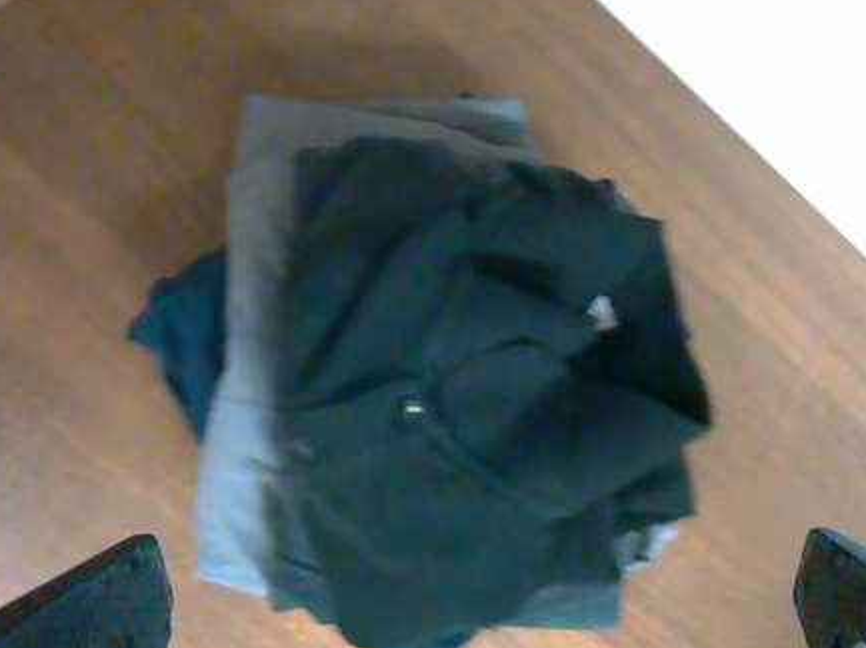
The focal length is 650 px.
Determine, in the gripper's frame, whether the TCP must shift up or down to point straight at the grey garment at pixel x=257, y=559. down
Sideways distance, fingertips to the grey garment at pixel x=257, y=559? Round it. 10 centimetres left
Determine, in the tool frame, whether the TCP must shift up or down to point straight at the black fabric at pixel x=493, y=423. down
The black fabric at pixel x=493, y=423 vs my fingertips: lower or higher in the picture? higher
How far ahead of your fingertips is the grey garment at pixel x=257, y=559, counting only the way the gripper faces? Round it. 15 centimetres
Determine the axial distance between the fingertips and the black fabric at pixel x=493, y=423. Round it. 17 centimetres
